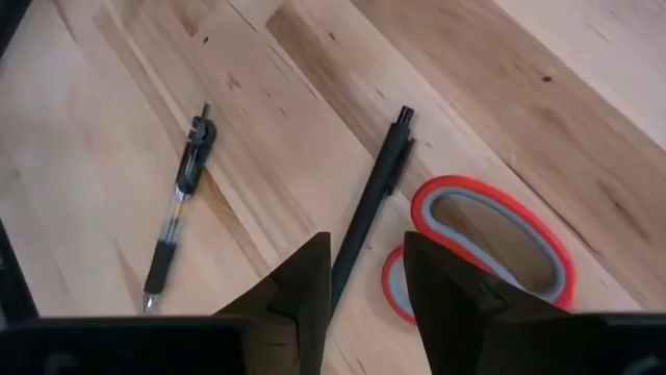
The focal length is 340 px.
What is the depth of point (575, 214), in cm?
13.7
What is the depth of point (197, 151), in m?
0.210
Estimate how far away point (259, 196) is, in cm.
19.9
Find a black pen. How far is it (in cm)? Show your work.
Position in the image: (380, 193)
Endpoints: (331, 308), (412, 109)
Apparent span = √((412 - 331)² + (308 - 109)²) = 215 px
True span ≈ 10.9 cm
Distance from the camera = focal length · true span / apparent span = 340 · 10.9 / 215 = 17.2 cm
